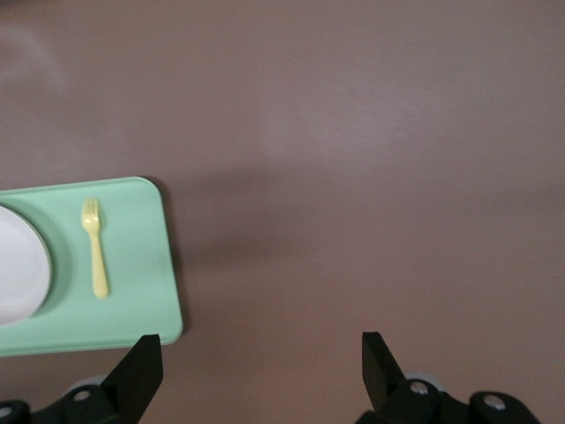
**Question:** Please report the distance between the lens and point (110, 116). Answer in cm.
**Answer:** 48.9cm

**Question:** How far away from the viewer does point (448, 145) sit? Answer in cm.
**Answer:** 47.5cm

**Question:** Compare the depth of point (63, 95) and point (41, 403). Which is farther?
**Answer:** point (41, 403)

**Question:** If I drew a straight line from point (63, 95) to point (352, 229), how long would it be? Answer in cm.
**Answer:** 46.2cm

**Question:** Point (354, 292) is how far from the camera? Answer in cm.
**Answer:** 52.0cm

